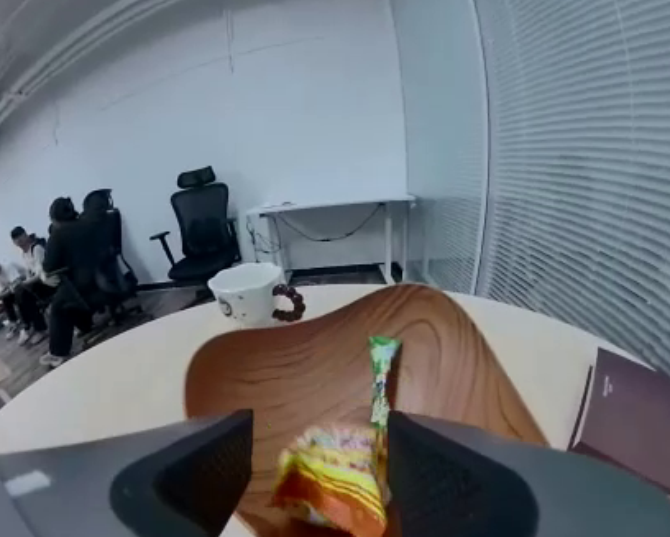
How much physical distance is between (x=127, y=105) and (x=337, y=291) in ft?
10.179

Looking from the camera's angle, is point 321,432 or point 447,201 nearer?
point 321,432

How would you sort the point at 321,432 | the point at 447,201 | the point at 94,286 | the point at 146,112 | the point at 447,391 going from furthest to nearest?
the point at 146,112, the point at 94,286, the point at 447,201, the point at 447,391, the point at 321,432

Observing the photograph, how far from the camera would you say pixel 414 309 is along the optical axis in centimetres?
23.9

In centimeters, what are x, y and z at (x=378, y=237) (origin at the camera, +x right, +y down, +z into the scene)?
(37.2, -26.9, 211.0)

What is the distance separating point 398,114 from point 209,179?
1.645 metres

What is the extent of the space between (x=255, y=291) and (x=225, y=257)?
67.57 inches

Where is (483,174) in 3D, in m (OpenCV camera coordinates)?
(0.575, -0.369, 0.870)

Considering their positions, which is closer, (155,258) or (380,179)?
(380,179)

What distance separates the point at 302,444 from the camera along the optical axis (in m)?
0.134

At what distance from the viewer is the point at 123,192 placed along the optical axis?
2.140 metres

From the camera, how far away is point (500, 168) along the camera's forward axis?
2.537 ft

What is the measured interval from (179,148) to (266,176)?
0.944 metres

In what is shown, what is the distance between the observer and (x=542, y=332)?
294 mm

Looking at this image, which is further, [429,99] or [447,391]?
[429,99]

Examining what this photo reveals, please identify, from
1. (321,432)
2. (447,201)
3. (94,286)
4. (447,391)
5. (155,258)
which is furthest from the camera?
(155,258)

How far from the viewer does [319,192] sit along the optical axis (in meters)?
2.090

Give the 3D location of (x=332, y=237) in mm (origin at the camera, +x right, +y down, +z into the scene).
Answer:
(-20, -271, 2138)

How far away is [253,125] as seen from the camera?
1952mm

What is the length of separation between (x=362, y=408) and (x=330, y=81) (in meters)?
2.298

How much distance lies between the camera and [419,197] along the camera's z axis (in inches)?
65.89

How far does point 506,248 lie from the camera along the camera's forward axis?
0.795 m

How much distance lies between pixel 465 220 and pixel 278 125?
169.8cm
